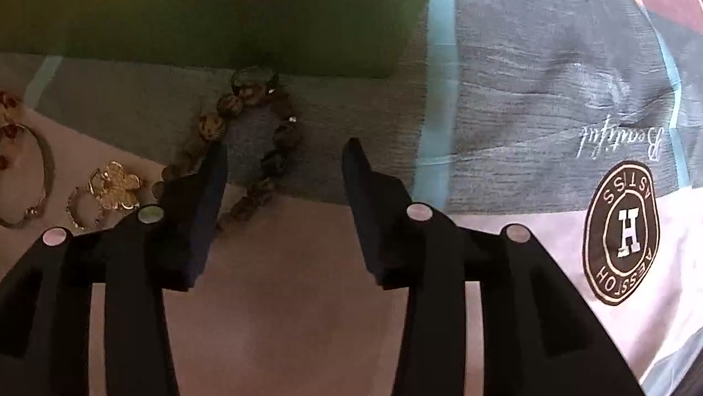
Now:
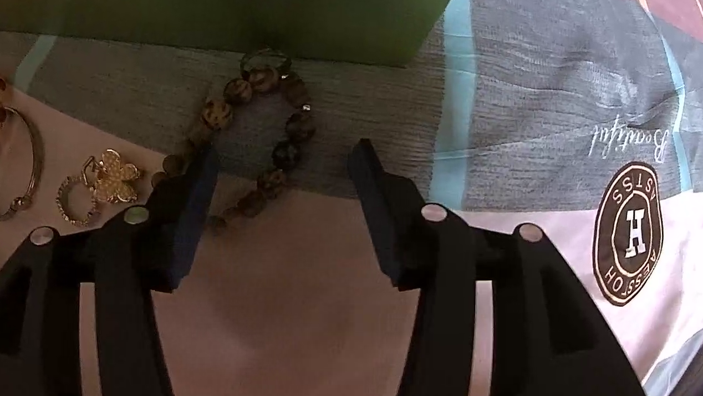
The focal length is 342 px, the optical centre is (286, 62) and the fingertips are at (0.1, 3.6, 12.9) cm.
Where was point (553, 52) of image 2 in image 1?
[539, 56]
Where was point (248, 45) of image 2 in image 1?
[240, 63]
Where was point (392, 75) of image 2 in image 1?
[375, 86]
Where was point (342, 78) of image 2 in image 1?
[327, 91]
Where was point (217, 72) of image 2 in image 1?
[211, 87]
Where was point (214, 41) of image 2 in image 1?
[208, 59]
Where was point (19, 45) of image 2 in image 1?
[27, 65]
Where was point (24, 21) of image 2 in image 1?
[31, 43]
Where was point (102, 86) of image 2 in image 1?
[106, 104]
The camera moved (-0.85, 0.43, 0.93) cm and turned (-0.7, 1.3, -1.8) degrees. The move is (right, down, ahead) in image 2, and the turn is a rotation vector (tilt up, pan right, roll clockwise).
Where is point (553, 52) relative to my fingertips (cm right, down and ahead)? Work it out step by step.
Same point in image 1: (539, 56)
Lens distortion: too large to triangulate
Depth by eye ≈ 14.0 cm
Right of the camera ≈ 14.0 cm
Down from the camera ≈ -0.5 cm
Offset = (right, down, depth) − fingertips = (14.0, -0.5, 14.0) − (0.1, 3.6, 12.9) = (13.9, -4.1, 1.1) cm
Is that point where the fingertips would close? no
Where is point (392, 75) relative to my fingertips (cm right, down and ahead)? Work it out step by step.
Same point in image 1: (375, 86)
Lens distortion: small
Corrected for the turn = (375, 86) rotated by (0.7, -1.3, 1.8) degrees = (366, 84)
Disparity in x = 366 − 392 = -26 px
Pixels from centre = 366 − 286 = 80 px
Depth = (focal length × move right − pixels from centre × move ahead) ÷ disparity = (342 × (-0.85) − 80 × 0.93) ÷ (-26) = (-290.7 − 74.4) ÷ (-26) = -365.1 ÷ (-26) = 14.0 cm
Right of the camera ≈ 4.5 cm
Down from the camera ≈ 0.5 cm
Offset = (right, down, depth) − fingertips = (4.5, 0.5, 14.0) − (0.1, 3.6, 12.9) = (4.4, -3.1, 1.1) cm
Is that point where the fingertips would close? no
